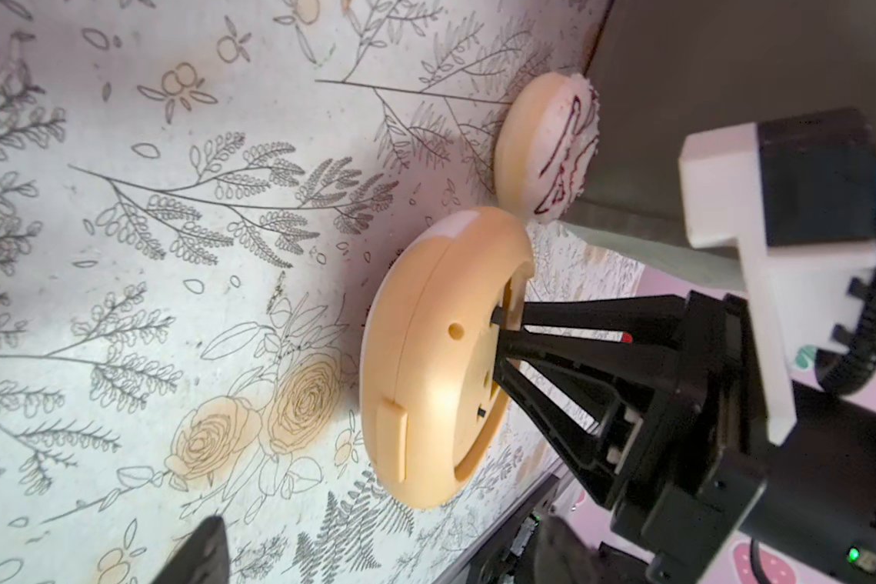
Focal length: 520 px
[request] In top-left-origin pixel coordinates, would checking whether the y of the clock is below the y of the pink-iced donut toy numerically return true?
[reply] no
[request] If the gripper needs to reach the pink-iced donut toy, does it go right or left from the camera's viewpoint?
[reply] right
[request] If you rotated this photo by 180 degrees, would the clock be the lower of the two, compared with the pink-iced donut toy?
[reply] no
